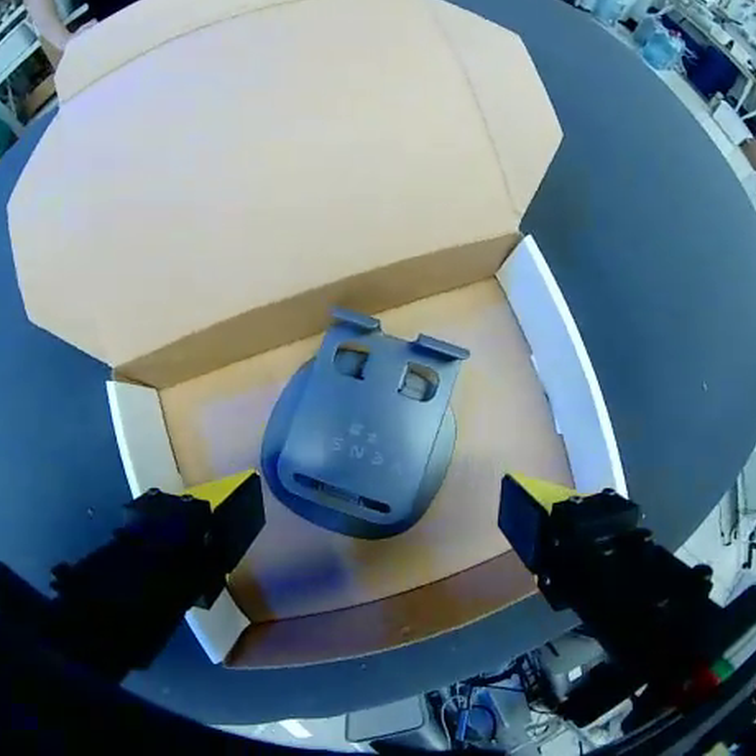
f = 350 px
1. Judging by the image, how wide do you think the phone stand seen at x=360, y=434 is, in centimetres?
8.1 centimetres.
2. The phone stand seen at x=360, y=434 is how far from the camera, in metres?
0.130 metres.
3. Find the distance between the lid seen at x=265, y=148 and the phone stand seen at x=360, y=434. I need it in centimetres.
11.3 centimetres.
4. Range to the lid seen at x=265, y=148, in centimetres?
10.4 centimetres.
